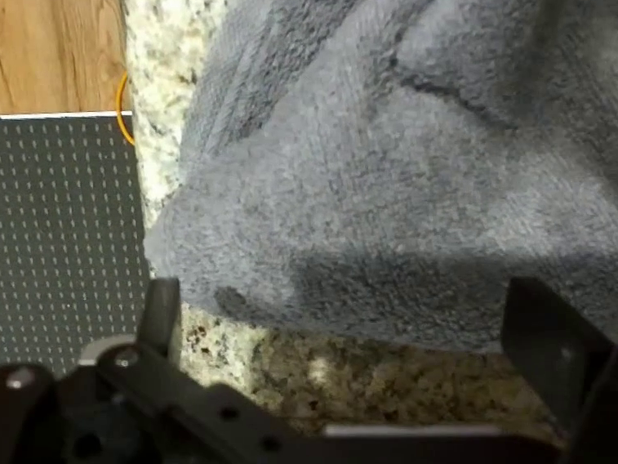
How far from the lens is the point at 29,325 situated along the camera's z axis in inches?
48.79

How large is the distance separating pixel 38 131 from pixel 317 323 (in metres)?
1.04

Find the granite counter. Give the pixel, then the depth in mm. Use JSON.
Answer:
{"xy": [178, 20], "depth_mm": 233}

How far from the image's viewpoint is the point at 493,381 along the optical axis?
0.990 feet

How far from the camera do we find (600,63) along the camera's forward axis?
7.76 inches

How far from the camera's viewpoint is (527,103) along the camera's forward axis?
0.657 feet

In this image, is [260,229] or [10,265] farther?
[10,265]

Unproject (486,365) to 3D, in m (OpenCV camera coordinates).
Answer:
(0.084, 0.064, 0.298)

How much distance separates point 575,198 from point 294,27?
0.370 feet

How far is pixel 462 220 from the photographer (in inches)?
7.73

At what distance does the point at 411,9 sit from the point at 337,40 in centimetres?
2.3

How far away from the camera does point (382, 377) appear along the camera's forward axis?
298 millimetres

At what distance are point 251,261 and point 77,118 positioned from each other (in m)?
1.00

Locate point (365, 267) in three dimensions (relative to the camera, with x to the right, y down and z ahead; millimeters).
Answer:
(17, 11, 192)

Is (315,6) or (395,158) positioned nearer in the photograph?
(395,158)

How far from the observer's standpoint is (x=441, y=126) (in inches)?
7.70

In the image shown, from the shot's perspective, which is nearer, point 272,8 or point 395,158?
point 395,158

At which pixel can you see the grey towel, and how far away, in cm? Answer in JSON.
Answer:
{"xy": [402, 151], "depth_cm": 19.0}

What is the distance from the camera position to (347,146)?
186 millimetres
